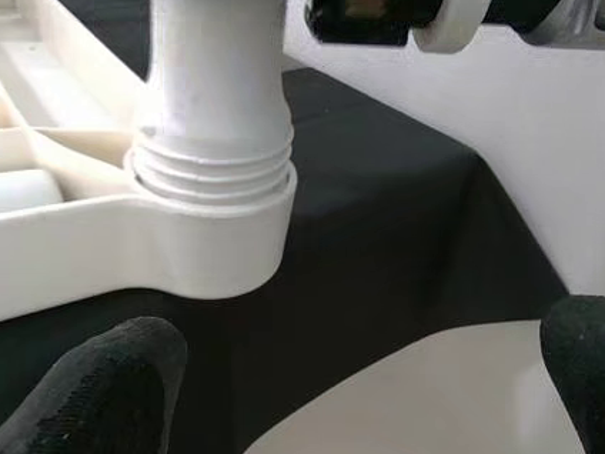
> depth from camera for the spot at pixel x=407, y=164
Around 0.347 m
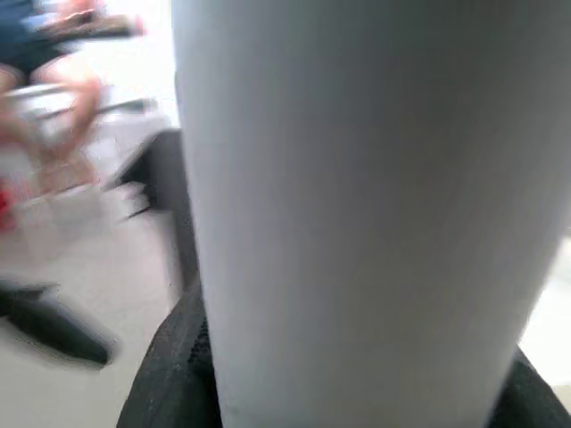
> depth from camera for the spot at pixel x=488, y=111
Around 0.039 m
